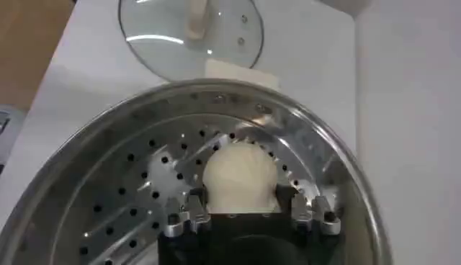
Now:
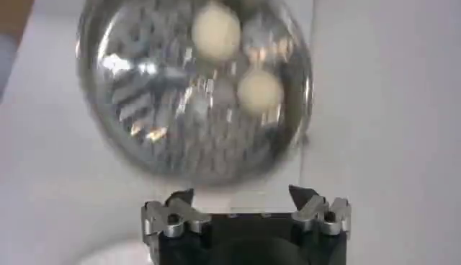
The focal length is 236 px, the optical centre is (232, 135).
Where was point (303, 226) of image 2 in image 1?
on the gripper
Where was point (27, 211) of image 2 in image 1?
out of view
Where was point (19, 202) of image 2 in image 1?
out of view
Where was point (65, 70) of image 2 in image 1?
hidden
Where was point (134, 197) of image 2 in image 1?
out of view
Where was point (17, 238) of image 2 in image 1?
out of view
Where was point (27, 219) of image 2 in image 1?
out of view
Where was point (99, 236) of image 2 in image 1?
out of view
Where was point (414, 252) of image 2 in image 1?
out of view
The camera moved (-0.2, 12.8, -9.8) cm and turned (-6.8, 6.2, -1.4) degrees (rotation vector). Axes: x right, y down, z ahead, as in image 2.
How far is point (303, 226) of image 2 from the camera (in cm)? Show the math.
In image 1: it moves with the camera, so can't triangulate
Estimated depth ≈ 12.3 cm
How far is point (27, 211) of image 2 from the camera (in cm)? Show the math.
In image 1: out of view, so can't triangulate
Estimated depth ≈ 34.5 cm
